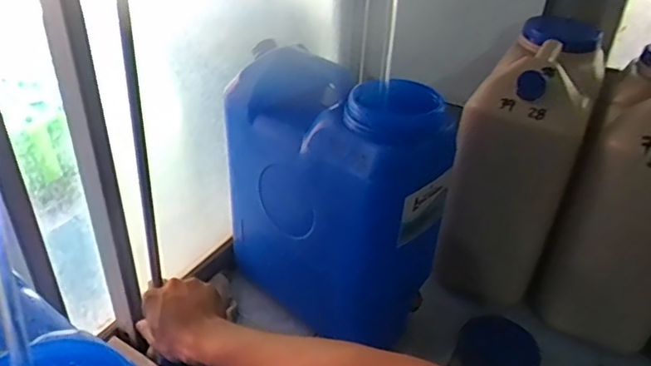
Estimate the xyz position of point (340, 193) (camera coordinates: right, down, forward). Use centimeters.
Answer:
(1.8, 1.3, 69.5)

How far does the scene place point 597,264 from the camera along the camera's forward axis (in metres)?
0.842

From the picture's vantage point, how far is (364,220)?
27.70 inches

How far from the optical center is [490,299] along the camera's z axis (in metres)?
0.926

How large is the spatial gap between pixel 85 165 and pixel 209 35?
249 mm

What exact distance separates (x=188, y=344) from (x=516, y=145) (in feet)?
1.668

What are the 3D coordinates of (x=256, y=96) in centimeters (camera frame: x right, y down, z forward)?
(-9.5, -11.8, 76.6)

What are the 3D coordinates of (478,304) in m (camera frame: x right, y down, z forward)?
(0.248, 0.196, 0.906)

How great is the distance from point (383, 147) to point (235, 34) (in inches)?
12.07

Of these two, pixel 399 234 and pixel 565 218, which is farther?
pixel 565 218

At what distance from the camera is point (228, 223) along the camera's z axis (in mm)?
916

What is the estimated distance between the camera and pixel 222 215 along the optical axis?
0.902 m

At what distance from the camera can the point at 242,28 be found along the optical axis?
81.3 cm

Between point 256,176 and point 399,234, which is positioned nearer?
point 399,234

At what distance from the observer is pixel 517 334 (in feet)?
2.806

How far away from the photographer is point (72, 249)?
72.6cm

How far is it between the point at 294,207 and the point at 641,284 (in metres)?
0.526

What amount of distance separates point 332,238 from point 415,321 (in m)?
0.255

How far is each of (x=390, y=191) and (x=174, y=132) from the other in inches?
13.19

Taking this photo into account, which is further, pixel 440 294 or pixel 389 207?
pixel 440 294

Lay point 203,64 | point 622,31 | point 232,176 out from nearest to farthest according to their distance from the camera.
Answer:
point 203,64
point 232,176
point 622,31

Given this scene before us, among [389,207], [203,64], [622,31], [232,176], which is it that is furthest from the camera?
[622,31]

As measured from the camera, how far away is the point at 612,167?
739mm
